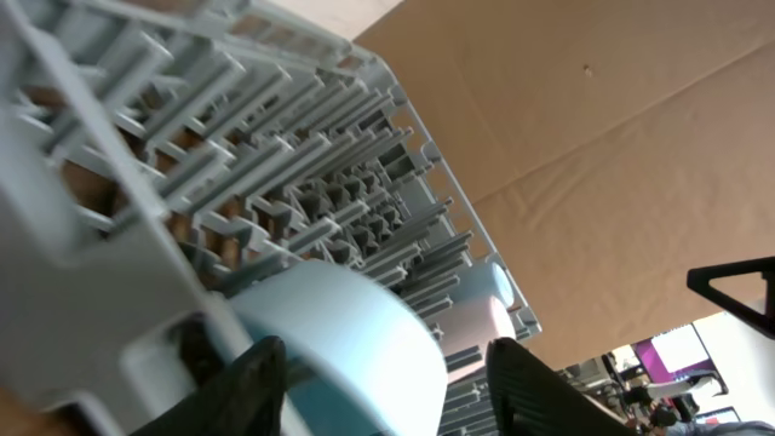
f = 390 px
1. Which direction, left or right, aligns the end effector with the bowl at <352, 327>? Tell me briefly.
Left for the bowl at <352, 327>.
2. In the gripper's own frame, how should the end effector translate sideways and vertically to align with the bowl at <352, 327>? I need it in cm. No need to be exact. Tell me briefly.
It's 1 centimetre to the left and 4 centimetres down.
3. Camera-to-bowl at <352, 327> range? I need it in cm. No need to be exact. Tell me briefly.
Maybe 16 centimetres.
